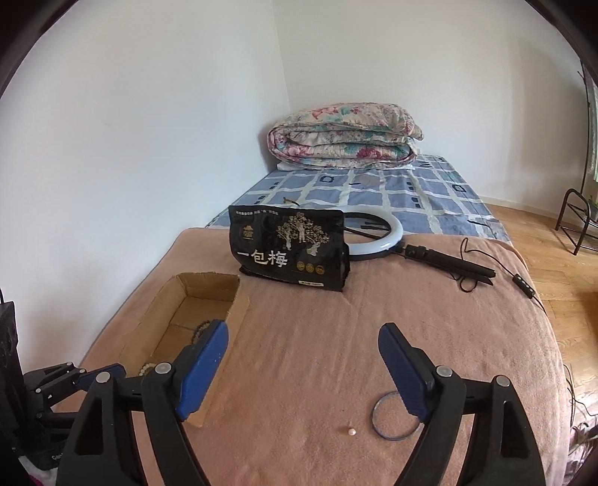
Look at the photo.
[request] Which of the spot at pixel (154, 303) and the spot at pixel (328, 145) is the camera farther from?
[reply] the spot at pixel (328, 145)
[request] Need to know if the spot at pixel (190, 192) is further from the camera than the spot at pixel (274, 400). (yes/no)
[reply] yes
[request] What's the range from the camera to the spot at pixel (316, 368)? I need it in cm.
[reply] 30.3 cm
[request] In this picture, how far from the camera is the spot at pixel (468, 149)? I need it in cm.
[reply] 110.8 cm
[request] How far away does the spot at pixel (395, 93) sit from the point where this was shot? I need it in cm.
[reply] 107.3 cm
